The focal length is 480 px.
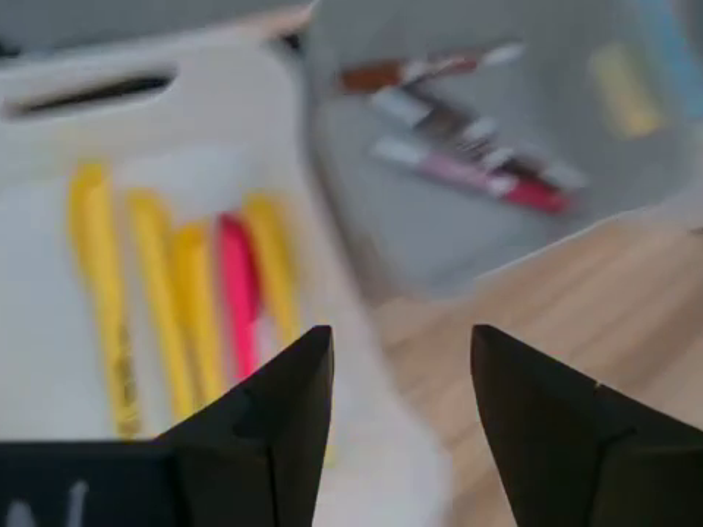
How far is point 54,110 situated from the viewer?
0.553 ft

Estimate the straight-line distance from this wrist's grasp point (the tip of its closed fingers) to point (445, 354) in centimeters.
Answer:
17.0

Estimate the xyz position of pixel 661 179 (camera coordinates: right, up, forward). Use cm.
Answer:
(17.4, 4.7, 26.0)

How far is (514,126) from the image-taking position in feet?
1.005

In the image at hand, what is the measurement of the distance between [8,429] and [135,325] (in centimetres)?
6.1

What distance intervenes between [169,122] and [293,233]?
7.1 centimetres

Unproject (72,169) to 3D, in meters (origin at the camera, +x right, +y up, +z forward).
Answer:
(-0.121, 0.041, 0.208)

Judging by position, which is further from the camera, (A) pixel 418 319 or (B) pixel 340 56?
(A) pixel 418 319

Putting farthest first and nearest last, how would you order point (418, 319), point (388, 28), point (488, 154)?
point (488, 154) > point (418, 319) > point (388, 28)

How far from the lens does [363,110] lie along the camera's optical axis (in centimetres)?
26.7

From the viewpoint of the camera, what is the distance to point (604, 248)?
0.325 m

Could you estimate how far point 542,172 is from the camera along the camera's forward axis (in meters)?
0.302

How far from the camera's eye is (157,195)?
22.2cm

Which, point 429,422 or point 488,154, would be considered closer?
point 429,422

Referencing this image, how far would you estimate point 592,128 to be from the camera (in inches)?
11.63

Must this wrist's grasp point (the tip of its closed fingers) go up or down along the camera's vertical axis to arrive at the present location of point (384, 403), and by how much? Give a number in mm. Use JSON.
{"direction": "down", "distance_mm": 55}

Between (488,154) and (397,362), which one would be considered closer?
(397,362)

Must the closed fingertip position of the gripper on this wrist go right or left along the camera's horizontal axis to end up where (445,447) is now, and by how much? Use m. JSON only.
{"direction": "right", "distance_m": 0.040}

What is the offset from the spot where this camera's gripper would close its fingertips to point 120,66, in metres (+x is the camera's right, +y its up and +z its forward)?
(-0.090, 0.086, 0.052)

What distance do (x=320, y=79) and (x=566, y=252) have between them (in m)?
0.193

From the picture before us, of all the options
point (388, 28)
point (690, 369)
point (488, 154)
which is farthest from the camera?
point (690, 369)

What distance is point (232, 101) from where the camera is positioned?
0.197m

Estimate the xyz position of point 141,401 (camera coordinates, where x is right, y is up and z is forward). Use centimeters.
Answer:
(-9.1, -6.0, 20.7)

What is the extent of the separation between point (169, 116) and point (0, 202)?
0.260ft

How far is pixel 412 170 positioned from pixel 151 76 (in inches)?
5.89

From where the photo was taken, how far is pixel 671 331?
0.337 m

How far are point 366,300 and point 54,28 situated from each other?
19.7 centimetres
